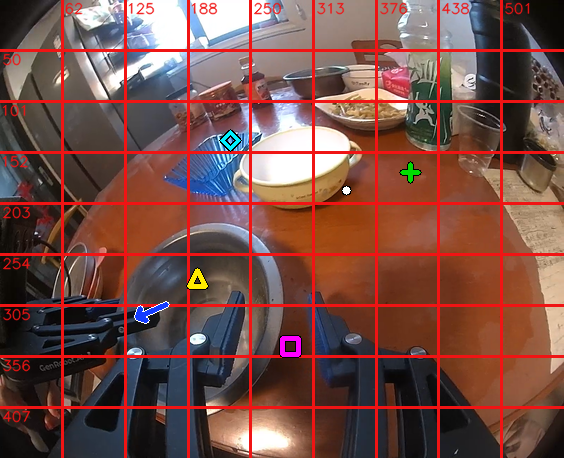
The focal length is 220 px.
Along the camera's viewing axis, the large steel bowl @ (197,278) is 7.1 inches out.
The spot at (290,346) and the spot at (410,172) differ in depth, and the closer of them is the spot at (290,346).
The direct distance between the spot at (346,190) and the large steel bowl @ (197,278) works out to 6.7 inches.
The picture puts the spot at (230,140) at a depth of 11.9 inches.
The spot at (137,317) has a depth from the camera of 5.3 inches.
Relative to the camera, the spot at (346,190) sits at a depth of 8.5 inches.
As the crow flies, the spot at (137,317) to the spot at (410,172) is 11.9 inches.
